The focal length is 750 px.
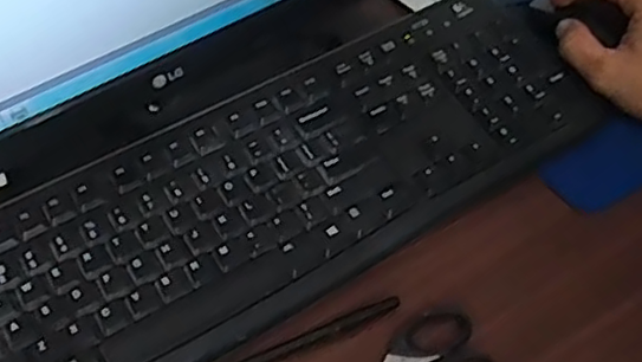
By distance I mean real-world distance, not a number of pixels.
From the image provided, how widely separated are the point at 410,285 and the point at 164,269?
0.146 m

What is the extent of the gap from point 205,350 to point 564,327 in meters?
0.207

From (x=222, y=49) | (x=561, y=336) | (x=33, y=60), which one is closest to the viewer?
(x=561, y=336)

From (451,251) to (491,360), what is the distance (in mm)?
69

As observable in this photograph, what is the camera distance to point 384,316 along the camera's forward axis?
1.435ft

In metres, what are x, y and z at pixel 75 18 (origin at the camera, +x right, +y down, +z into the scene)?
(-0.157, -0.103, 0.481)

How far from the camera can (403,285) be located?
446 mm

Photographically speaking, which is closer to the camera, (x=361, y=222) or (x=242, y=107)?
(x=361, y=222)

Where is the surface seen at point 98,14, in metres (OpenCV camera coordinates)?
(-0.142, -0.106, 0.482)

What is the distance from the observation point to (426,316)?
0.433 meters

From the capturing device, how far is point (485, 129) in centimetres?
50.0

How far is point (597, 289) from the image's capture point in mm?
449

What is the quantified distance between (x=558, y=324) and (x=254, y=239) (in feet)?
0.606

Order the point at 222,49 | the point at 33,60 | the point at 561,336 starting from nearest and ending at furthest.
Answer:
the point at 561,336 → the point at 33,60 → the point at 222,49

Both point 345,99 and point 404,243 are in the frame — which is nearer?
point 404,243

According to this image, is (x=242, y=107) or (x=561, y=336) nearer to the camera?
(x=561, y=336)

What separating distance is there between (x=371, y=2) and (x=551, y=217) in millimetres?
244

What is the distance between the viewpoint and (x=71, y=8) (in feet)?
1.568

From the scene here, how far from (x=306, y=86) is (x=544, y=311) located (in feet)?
0.702

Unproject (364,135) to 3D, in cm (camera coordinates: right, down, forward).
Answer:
(2.9, -3.0, 49.6)

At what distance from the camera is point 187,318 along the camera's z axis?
1.412 ft

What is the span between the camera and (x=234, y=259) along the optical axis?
44.7cm

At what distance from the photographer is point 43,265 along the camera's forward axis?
0.442m
